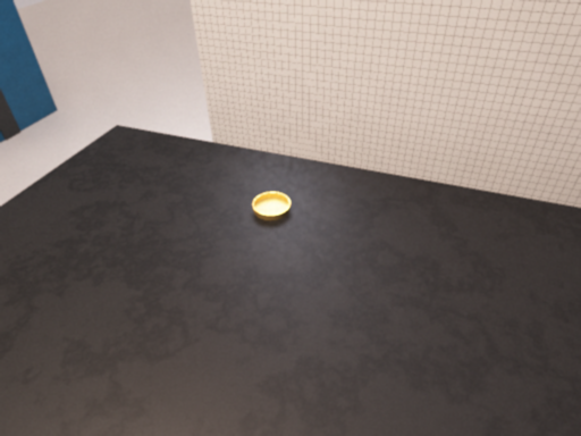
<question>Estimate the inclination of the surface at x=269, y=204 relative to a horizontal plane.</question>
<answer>approx. 0°</answer>
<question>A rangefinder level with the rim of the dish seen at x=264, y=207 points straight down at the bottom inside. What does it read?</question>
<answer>approx. 0.8 centimeters</answer>
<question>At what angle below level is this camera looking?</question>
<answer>approx. 40°</answer>
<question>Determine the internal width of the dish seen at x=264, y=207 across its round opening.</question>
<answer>approx. 5.3 centimeters</answer>
